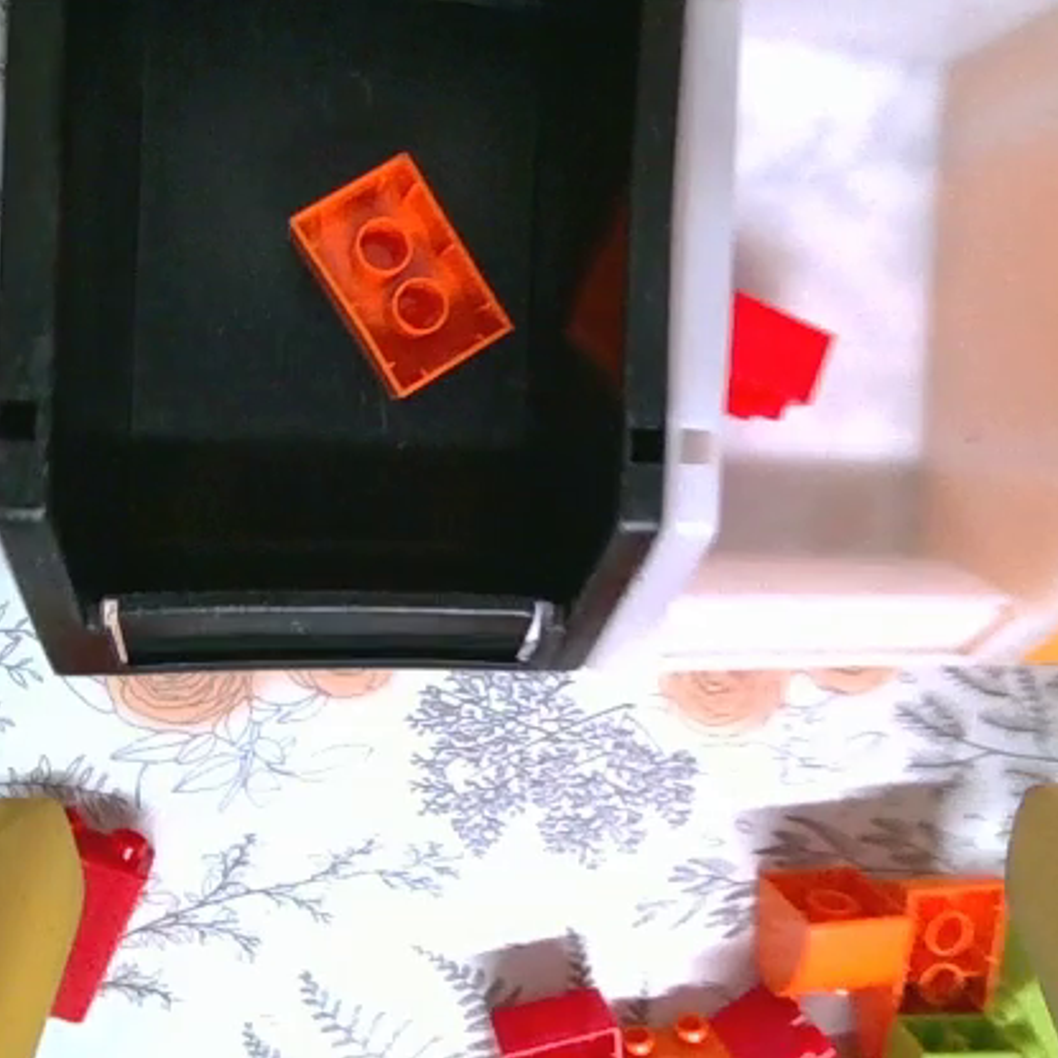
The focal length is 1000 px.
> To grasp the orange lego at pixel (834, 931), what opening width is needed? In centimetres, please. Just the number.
4.2
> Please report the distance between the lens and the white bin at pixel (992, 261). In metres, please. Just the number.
0.267
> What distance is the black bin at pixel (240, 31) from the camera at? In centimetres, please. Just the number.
24.2
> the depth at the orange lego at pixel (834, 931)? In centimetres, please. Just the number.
26.1
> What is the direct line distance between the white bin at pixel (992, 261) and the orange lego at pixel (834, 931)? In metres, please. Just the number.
0.184
